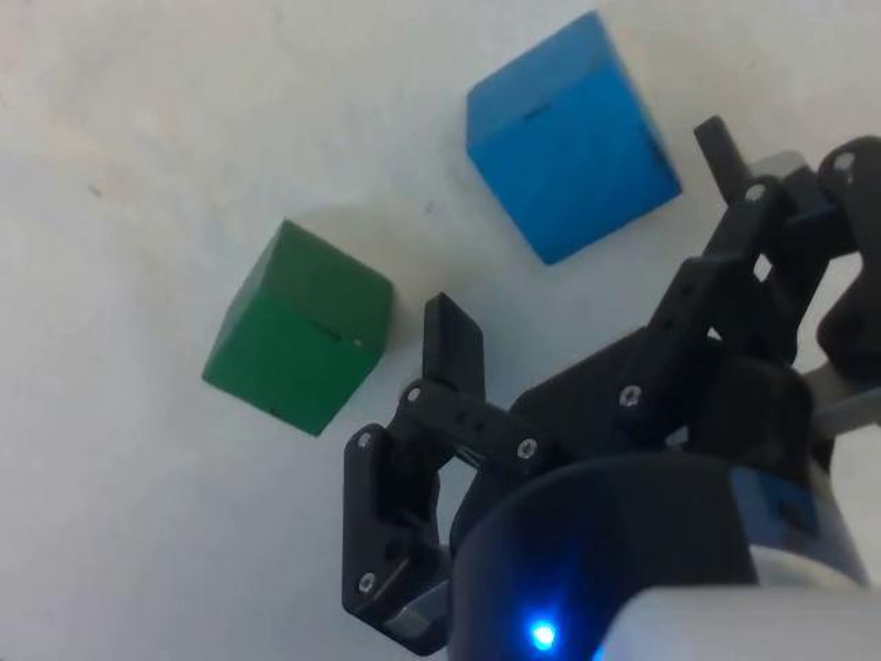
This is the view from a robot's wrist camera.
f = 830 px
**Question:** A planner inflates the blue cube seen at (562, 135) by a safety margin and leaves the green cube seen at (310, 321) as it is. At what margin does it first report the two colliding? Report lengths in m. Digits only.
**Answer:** 0.066

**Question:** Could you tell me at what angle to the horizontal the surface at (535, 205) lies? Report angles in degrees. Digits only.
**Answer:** 0

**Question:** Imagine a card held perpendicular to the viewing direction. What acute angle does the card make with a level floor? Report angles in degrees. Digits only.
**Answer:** 35

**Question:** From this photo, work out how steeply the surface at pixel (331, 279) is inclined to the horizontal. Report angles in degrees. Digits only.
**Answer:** 89

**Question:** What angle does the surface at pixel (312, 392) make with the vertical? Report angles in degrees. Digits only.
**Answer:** 89

